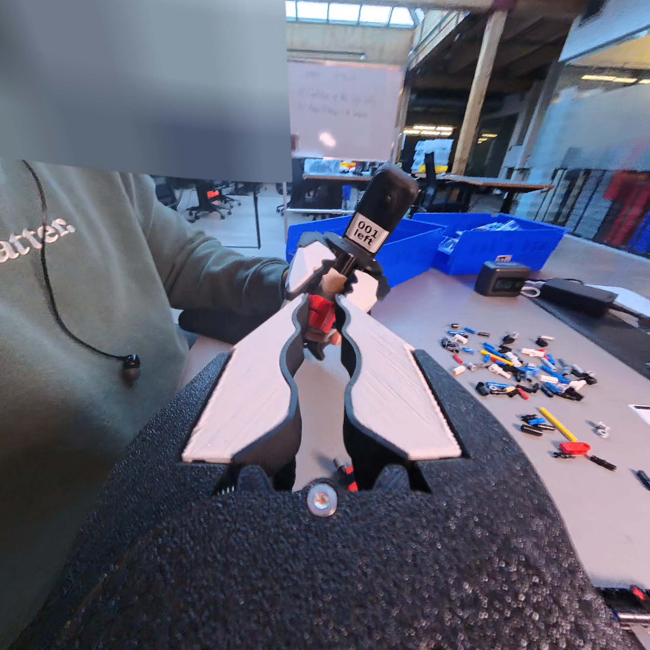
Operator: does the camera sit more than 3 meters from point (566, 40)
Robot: Yep.
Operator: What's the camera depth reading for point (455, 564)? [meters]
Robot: Approximately 0.04 meters.
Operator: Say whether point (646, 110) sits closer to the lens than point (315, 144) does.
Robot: Nope.
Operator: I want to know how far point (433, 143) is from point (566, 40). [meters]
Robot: Approximately 2.10 meters.
